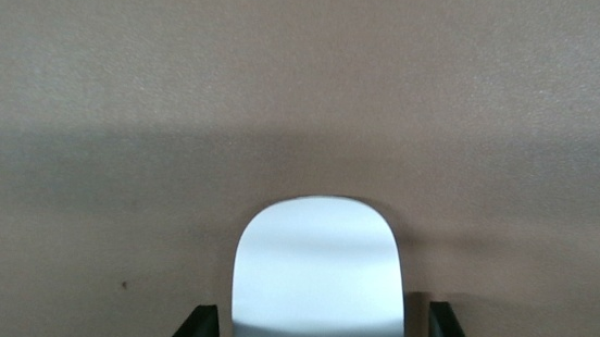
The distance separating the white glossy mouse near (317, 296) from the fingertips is 29 millimeters.
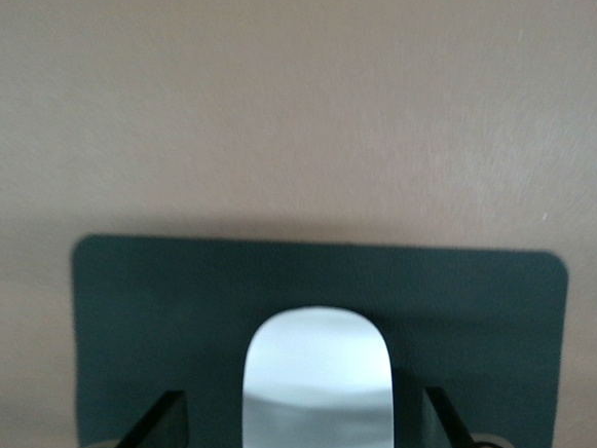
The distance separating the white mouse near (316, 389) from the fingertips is 15 millimeters.
